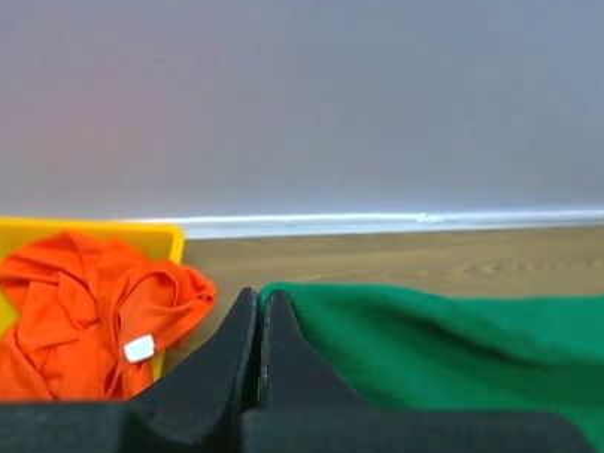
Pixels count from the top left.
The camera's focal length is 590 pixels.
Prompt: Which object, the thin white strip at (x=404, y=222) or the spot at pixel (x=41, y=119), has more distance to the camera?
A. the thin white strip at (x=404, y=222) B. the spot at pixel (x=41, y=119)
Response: A

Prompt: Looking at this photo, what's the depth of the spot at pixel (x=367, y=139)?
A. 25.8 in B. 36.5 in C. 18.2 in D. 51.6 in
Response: A

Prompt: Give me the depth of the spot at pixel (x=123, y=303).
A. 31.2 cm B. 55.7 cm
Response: B

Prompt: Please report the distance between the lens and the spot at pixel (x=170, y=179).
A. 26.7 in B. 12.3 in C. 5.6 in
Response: A

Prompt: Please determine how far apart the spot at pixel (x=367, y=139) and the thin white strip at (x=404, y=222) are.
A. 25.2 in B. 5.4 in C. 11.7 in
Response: B

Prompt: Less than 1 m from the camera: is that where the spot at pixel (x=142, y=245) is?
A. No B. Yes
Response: B

